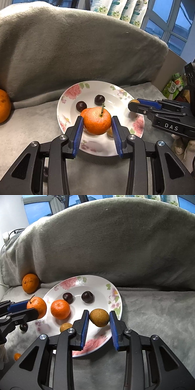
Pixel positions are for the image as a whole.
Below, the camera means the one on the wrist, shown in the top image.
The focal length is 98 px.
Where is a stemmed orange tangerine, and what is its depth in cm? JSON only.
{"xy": [97, 121], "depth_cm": 11.0}
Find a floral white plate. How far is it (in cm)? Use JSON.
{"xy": [93, 89], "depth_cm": 24.1}
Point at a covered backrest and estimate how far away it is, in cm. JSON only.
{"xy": [67, 50], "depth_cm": 15.4}
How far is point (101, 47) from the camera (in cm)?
18.6
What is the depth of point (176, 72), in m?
0.545
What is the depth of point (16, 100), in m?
0.171
